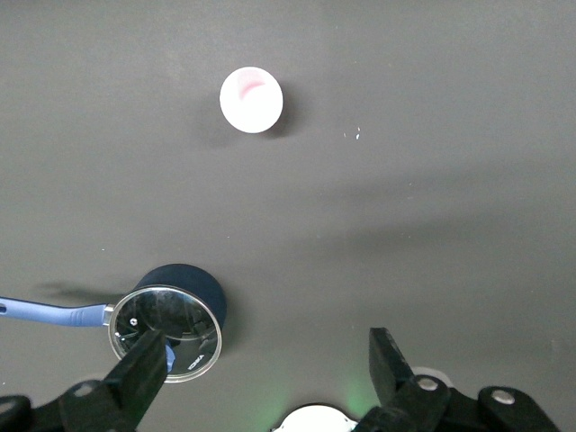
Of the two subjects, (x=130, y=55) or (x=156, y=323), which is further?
(x=156, y=323)

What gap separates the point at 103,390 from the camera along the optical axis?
0.350ft

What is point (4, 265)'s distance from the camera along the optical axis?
1.923 feet

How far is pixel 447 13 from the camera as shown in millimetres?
456

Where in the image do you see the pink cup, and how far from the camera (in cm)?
(251, 100), 46.6 cm

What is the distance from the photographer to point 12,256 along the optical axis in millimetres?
580

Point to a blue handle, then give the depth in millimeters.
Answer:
[54,312], 530 millimeters

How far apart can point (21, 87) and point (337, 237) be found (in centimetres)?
51.1

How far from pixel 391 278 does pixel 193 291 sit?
322 mm

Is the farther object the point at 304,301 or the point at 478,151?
the point at 304,301

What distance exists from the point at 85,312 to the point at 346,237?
42.2 centimetres

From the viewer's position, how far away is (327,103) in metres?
0.495

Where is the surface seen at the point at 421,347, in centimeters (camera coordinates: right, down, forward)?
(23.7, 23.3, 63.0)

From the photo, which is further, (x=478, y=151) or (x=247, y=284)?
(x=247, y=284)

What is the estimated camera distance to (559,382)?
0.652 metres

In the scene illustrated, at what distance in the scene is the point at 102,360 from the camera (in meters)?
0.644

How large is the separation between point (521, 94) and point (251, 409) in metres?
0.711

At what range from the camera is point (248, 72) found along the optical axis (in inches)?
16.64

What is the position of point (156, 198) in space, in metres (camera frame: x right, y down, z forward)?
(-0.211, -0.034, 0.545)
